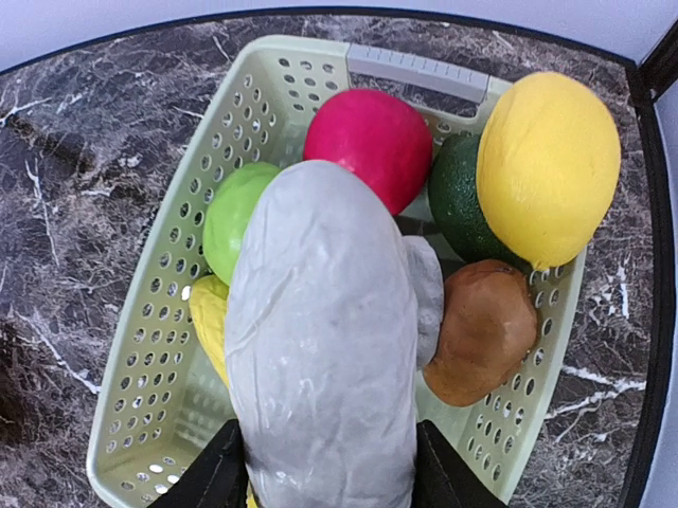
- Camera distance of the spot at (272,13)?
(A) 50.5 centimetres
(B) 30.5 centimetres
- B
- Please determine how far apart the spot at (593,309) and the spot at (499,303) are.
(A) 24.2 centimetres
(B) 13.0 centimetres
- B
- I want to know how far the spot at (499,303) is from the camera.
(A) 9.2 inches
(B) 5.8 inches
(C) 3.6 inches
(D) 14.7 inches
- B
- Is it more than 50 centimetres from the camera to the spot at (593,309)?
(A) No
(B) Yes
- A
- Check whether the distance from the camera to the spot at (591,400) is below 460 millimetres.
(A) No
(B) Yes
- B
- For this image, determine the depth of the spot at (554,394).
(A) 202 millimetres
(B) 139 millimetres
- A
